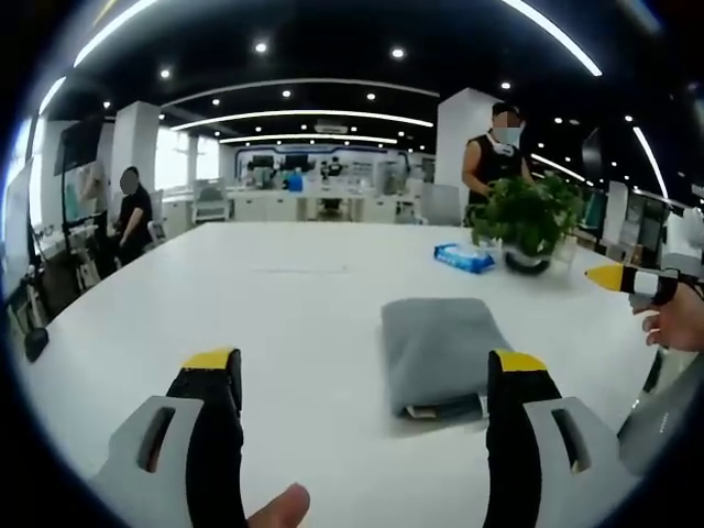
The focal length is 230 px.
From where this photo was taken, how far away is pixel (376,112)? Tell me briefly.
The image puts pixel (376,112) at a depth of 163.2 inches.
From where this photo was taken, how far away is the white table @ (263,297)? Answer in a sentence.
The image puts the white table @ (263,297) at a depth of 16.4 inches.
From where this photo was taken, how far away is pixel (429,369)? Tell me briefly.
The image puts pixel (429,369) at a depth of 9.2 inches.
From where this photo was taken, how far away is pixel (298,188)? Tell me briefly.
The image puts pixel (298,188) at a depth of 123.2 inches.
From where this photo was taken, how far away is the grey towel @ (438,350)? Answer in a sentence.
The image puts the grey towel @ (438,350) at a depth of 10.3 inches.
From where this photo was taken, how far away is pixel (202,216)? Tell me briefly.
The image puts pixel (202,216) at a depth of 89.8 inches.
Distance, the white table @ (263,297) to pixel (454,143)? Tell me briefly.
Straight-line distance, the white table @ (263,297) to pixel (454,143): 138.1 inches.
